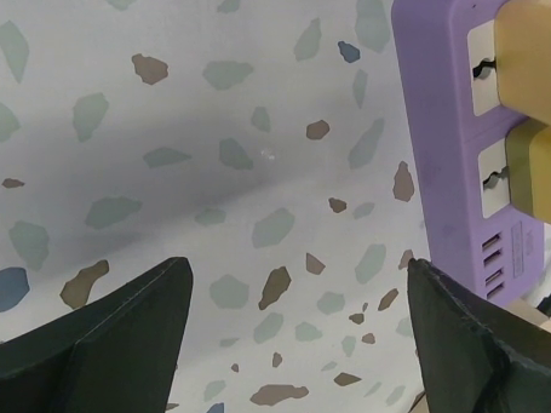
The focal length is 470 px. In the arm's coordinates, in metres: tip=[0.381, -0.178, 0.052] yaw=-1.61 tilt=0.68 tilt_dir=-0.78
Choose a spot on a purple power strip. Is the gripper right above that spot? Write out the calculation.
Purple power strip: at (494, 253)
Going straight down, the gripper lands at: (249, 218)
Offset right in the image: about 0.109 m
Offset up in the image: about -0.030 m
Image right, in the arm's axes = (cos(yaw), sin(yaw)) = (cos(-1.61), sin(-1.61)) = (-0.039, -0.999)
Image up, in the arm's axes = (-sin(yaw), cos(yaw)) = (0.999, -0.039)
Move = offset right * image right + offset up * image up = 0.109 * (-0.039, -0.999) + (-0.030) * (0.999, -0.039) = (-0.034, -0.108) m
New position = tip + move = (0.381, -0.178) + (-0.034, -0.108) = (0.347, -0.286) m
Length of the move = sqrt((-0.034)^2 + (-0.108)^2) = 0.113 m
Lined up (within 0.02 m)? 0.113 >= 0.02, so no
